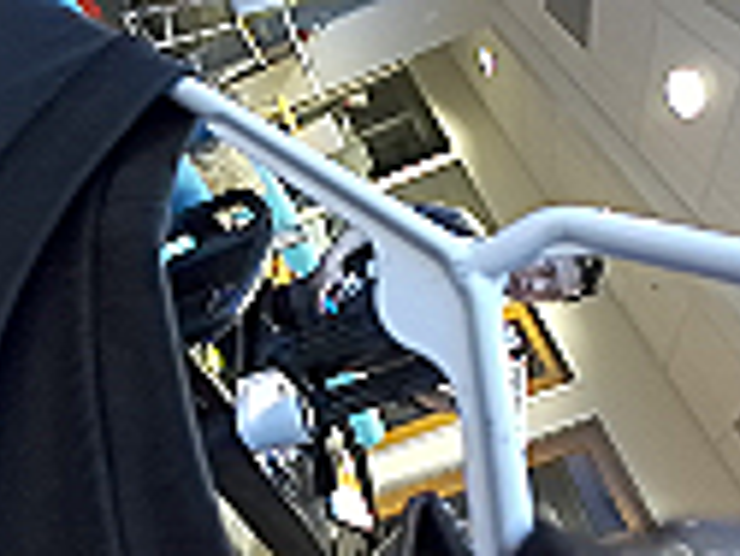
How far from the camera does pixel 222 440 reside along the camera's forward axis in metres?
0.966

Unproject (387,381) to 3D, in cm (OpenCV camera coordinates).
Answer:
(5.0, 29.3, 149.4)

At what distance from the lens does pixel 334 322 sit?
1400mm

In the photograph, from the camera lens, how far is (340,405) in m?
1.485

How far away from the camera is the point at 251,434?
37.17 inches

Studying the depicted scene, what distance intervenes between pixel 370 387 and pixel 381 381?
3.7 centimetres

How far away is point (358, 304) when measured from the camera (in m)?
1.386

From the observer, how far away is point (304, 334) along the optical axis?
4.552ft

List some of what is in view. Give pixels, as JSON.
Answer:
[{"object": "hanger", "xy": [464, 280]}, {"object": "garment", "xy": [20, 298]}]

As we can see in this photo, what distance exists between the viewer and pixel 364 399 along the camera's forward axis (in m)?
1.483

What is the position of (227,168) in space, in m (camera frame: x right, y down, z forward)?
(-0.551, -0.424, 2.058)

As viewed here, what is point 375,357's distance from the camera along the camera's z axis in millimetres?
1516
